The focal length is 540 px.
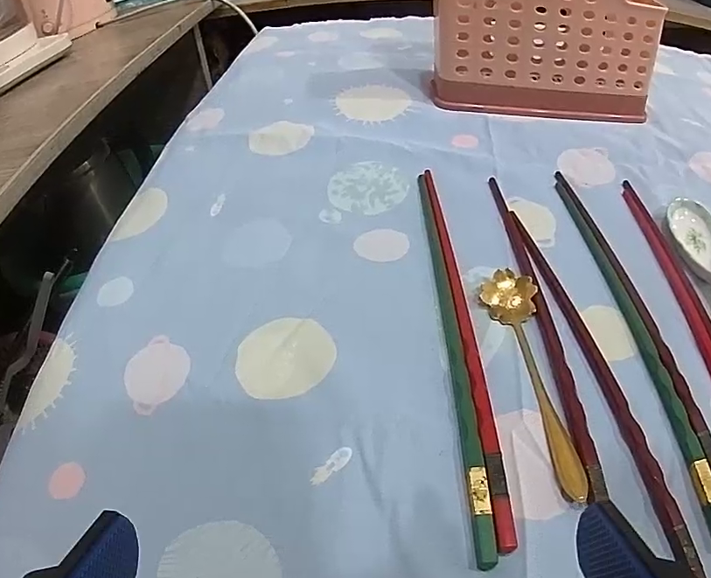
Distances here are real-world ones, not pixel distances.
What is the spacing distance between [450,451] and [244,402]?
3.56 inches

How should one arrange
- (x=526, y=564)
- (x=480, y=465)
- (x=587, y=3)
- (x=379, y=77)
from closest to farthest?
(x=526, y=564) → (x=480, y=465) → (x=587, y=3) → (x=379, y=77)

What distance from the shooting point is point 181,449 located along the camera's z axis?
21.3 cm

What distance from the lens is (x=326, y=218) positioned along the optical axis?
12.34 inches

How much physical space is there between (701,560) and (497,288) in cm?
15.6

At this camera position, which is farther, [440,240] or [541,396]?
[440,240]

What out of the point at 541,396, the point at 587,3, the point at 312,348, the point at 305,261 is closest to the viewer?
the point at 541,396

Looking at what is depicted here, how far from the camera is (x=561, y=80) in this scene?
1.238 feet

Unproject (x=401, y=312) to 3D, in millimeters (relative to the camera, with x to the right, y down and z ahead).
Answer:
(22, 11, 257)

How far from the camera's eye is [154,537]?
0.18m

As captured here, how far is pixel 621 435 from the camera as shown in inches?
7.85

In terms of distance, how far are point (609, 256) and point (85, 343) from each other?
287mm

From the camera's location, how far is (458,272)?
0.27 meters

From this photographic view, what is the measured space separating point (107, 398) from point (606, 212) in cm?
29.8

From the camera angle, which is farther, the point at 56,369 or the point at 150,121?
the point at 150,121

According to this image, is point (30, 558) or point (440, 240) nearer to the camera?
point (30, 558)

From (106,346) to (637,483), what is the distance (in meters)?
0.26

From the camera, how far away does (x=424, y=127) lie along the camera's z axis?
0.38m

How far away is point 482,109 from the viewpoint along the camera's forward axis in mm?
399

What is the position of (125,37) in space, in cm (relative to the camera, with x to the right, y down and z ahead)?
(-27.6, -31.5, 56.5)

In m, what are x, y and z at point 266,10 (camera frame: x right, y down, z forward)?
(-0.128, -0.411, 0.706)

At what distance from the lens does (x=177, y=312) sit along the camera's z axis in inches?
10.62

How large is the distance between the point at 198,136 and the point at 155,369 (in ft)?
0.74
